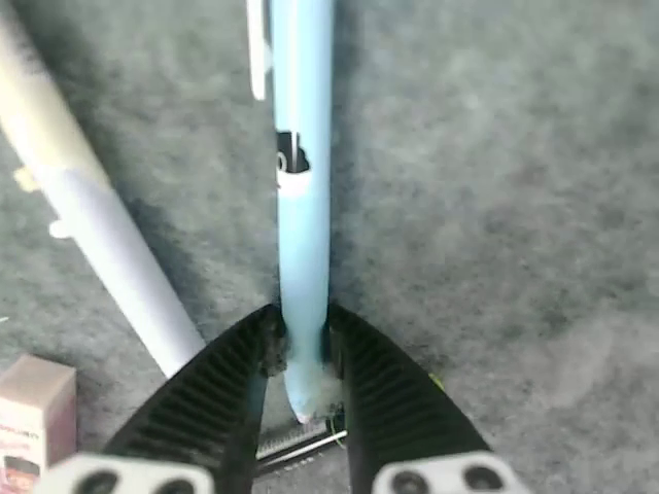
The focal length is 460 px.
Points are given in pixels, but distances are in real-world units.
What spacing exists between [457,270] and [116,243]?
7.8 centimetres

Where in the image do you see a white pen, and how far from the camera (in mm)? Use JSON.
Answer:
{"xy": [93, 221], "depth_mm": 101}

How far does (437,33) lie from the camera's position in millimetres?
85

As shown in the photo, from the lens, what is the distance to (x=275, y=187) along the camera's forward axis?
10.3 centimetres

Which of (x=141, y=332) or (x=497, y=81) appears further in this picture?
(x=141, y=332)

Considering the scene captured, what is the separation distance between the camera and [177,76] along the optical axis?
0.09m

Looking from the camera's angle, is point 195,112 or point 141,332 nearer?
point 195,112

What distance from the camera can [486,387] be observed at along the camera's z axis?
0.12m

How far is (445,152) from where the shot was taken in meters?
0.10

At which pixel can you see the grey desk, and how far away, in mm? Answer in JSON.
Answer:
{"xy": [494, 206], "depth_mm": 100}

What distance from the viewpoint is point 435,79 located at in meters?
0.09

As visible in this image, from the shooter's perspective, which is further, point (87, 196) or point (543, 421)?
point (543, 421)

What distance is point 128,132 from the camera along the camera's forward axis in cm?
9.7

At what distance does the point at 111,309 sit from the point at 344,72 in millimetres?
84

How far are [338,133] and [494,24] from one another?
35 millimetres

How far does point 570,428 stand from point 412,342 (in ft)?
0.18

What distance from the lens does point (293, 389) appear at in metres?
0.13

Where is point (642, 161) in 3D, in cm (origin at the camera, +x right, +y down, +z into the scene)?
(6.1, -1.7, 9.4)

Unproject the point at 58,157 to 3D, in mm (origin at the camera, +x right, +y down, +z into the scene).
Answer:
(-57, -18, 95)
